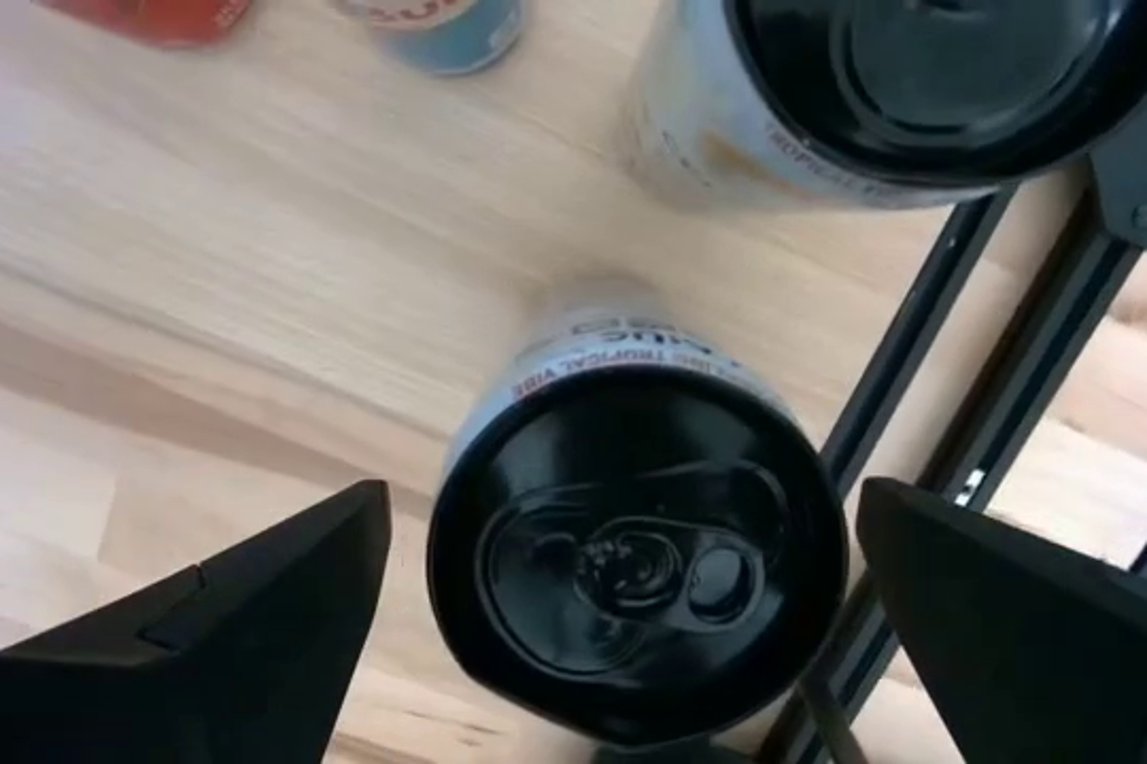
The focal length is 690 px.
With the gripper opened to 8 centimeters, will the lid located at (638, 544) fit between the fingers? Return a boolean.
true
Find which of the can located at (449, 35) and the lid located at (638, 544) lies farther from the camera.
the can
